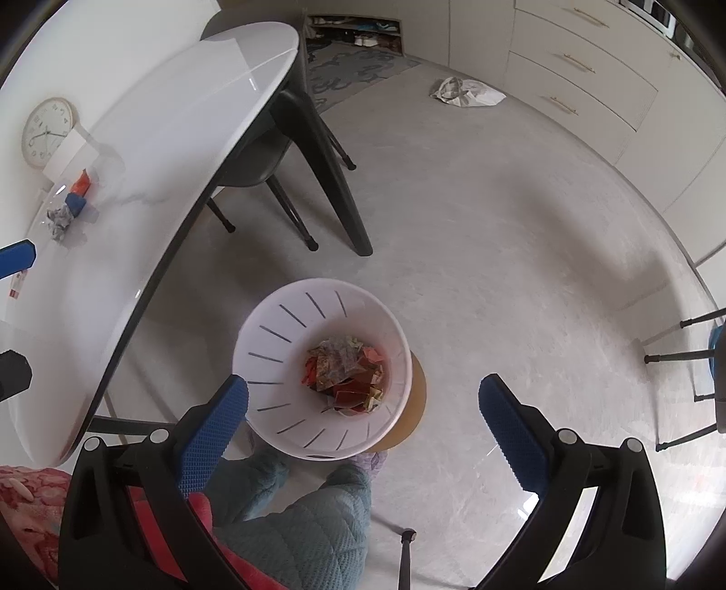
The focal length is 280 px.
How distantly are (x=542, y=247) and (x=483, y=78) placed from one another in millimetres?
1177

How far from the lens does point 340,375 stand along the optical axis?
1.751 ft

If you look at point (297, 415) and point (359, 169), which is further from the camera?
point (359, 169)

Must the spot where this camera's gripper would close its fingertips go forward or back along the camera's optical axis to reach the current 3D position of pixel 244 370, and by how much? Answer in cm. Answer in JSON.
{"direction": "forward", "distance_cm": 25.4}

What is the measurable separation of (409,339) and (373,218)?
46.9cm

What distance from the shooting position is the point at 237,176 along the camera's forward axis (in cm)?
63.8

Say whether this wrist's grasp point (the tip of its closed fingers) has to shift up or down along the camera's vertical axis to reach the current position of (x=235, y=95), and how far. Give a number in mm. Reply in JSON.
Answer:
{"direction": "up", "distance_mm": 277}

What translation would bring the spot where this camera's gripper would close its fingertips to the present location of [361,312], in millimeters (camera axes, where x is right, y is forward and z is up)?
(-2, 322, 14)

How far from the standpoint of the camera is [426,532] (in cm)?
66.2

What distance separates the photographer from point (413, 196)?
103.9cm

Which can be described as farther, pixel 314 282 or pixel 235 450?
pixel 235 450

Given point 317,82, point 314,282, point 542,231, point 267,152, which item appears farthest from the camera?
point 317,82

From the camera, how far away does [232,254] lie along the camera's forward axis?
3.509 ft

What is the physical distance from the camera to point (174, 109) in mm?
277

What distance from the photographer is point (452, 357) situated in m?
0.835

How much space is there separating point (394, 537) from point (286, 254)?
1.092m

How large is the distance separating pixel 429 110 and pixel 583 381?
1438 millimetres

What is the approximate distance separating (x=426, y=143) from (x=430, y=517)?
149.1cm

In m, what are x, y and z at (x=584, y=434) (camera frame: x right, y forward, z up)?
(0.785, 0.667, -0.481)

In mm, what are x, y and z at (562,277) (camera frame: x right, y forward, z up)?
(747, 850, 79)

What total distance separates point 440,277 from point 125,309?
885 mm

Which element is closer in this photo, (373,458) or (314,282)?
(314,282)

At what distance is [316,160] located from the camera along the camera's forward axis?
1.754 ft

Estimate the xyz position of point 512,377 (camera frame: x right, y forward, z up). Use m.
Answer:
(0.480, 0.783, -0.254)

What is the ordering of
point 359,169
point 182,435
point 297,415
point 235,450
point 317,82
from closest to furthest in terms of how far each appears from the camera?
point 182,435, point 297,415, point 235,450, point 359,169, point 317,82

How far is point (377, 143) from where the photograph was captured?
1.161 metres

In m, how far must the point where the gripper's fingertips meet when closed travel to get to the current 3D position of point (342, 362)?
0.430
